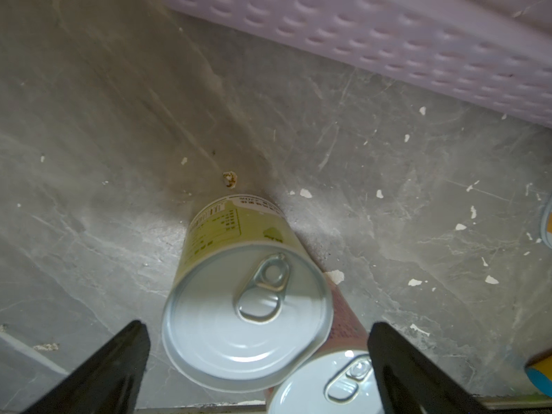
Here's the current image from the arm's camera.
Along the viewing direction, how far away is the green can seen at x=243, y=285 in inches? A rough figure will do. Write numbers in words.
Four inches
Does the hand have to go higher or lower in its camera image to point at the green can seen at x=243, y=285?
Up
